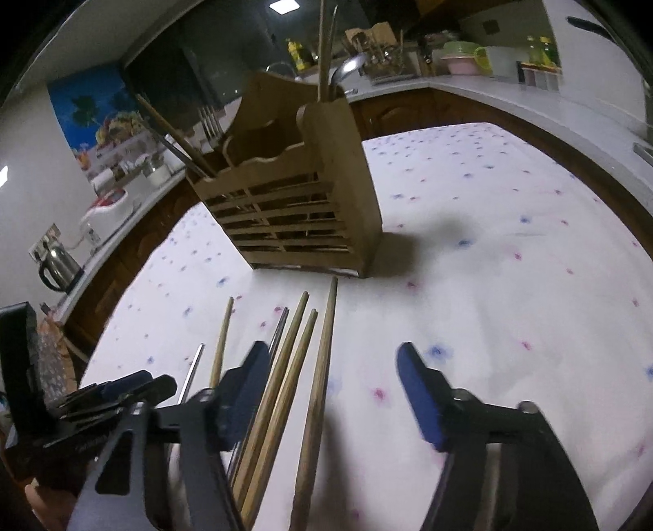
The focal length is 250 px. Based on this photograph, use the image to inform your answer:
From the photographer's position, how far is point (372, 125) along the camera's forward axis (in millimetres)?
1012

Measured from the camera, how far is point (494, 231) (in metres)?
0.183

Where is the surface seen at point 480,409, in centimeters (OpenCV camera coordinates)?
(4.9, 4.2, 6.4)

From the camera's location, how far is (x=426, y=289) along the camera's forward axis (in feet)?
0.564

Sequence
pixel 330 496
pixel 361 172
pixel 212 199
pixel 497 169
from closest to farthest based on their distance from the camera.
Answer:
pixel 330 496, pixel 361 172, pixel 212 199, pixel 497 169

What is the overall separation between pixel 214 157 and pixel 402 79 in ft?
4.802

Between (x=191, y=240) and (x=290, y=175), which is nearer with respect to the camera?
(x=290, y=175)

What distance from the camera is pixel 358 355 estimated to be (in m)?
0.158

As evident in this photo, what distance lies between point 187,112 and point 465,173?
2.301 metres

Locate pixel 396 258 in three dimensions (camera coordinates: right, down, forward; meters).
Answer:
(0.054, -0.019, 0.205)

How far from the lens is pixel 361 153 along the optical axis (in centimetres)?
17.7

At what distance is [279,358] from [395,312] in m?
0.089

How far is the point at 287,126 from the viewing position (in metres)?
0.184

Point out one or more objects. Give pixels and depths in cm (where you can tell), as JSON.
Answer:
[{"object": "kettle", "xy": [59, 266]}, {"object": "wooden chopsticks", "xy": [323, 360], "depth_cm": 16.4}]

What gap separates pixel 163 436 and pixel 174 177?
5.448ft

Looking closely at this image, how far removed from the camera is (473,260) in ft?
0.564

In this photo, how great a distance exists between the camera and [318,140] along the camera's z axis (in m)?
0.130
